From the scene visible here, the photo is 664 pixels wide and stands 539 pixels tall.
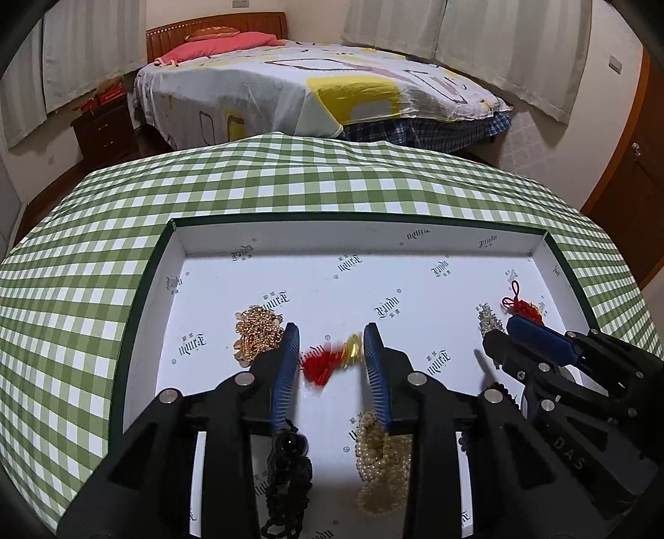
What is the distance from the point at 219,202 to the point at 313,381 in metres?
0.18

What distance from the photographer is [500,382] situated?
13.0cm

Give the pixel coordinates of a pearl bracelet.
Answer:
(382,464)

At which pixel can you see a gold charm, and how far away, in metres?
[328, 361], 0.134 metres

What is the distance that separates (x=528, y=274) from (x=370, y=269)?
0.16 meters

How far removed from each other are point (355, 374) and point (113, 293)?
7.43 inches

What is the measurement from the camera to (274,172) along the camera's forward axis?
0.24 metres

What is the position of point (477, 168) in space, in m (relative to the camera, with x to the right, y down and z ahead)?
(0.250, -0.170, 0.363)

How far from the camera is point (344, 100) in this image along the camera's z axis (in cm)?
34.7

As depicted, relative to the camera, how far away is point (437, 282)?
6.95 inches

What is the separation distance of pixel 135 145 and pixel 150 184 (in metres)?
1.83

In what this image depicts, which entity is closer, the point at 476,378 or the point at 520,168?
the point at 476,378

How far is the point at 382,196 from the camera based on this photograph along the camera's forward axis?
227mm

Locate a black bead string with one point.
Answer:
[289,469]

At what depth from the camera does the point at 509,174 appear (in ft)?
1.24

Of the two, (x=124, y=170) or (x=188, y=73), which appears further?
(x=188, y=73)

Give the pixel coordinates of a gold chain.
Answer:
(257, 332)

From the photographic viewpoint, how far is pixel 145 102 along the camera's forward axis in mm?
1045

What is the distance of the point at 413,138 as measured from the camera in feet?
1.70

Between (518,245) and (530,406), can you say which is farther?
(518,245)

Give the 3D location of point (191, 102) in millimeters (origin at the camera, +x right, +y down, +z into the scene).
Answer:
(-420, -496, 559)
